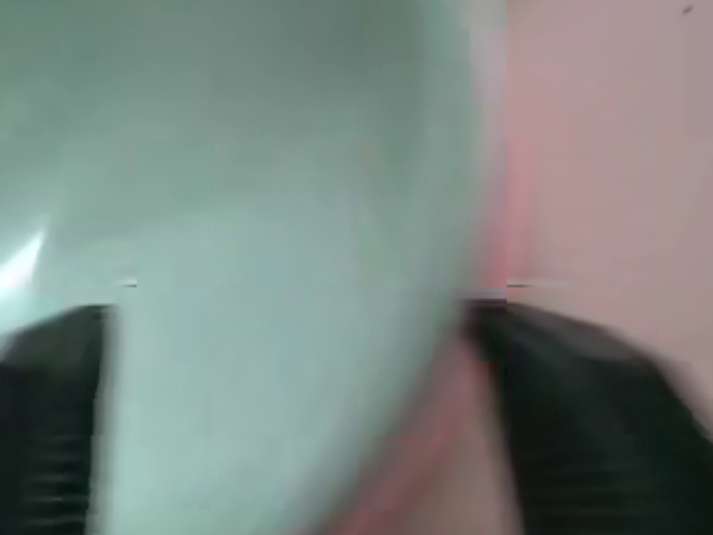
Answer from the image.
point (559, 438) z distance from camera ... 8.4 cm
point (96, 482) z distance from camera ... 8.3 cm
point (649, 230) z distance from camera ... 15.7 cm
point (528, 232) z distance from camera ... 15.4 cm
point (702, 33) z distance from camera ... 16.0 cm
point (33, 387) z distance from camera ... 7.6 cm
